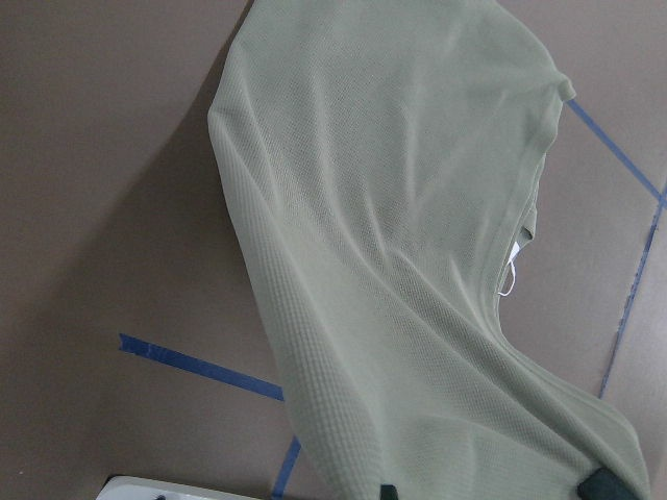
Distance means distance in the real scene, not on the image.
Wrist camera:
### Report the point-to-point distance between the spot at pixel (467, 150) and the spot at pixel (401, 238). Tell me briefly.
It's about 11 cm.

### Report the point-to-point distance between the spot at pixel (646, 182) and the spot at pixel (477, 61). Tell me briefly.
It's about 32 cm.

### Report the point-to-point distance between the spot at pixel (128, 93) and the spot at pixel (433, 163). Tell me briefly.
It's about 25 cm.

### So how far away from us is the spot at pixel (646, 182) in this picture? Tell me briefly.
Depth: 61 cm.

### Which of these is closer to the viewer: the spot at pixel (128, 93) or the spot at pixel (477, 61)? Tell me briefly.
The spot at pixel (128, 93) is closer.

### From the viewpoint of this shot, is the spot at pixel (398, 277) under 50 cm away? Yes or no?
yes

